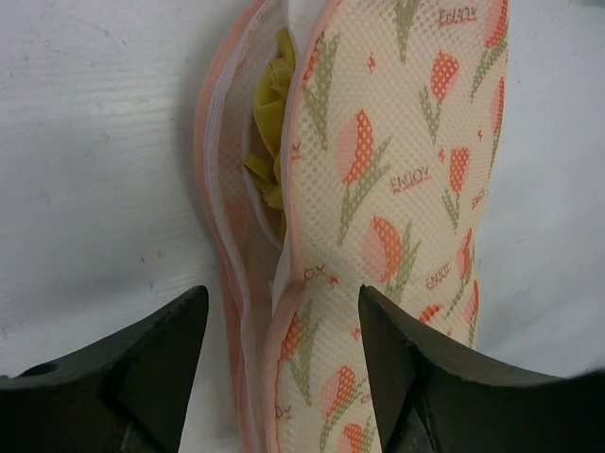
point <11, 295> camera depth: 0.153 meters
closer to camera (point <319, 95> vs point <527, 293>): point <319, 95>
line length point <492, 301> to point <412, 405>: 0.308 meters
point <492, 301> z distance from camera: 0.348 meters
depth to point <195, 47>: 0.171 meters
